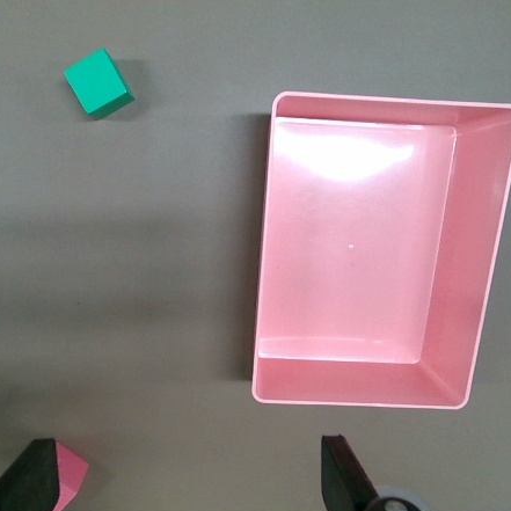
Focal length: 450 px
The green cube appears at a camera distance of 453 mm.
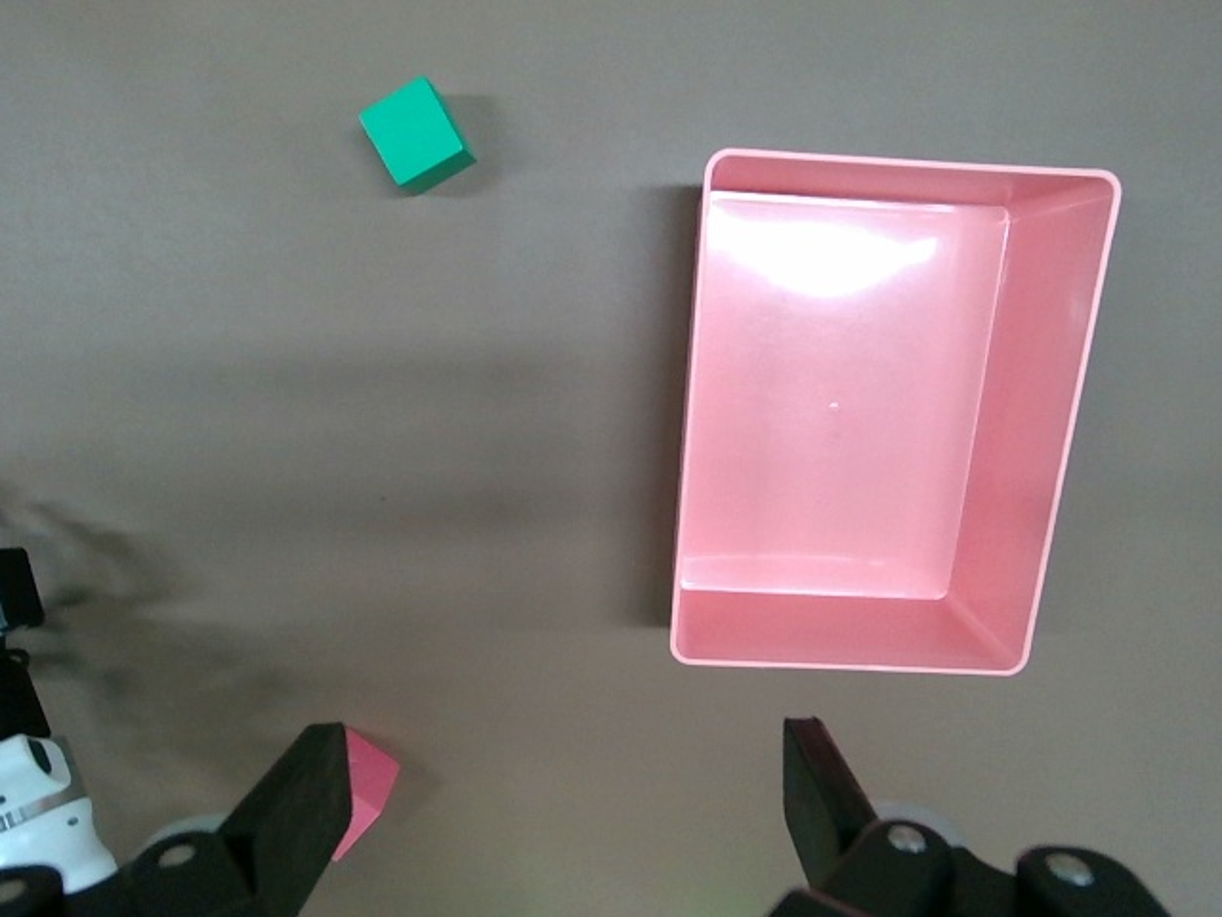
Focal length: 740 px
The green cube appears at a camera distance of 452 mm.
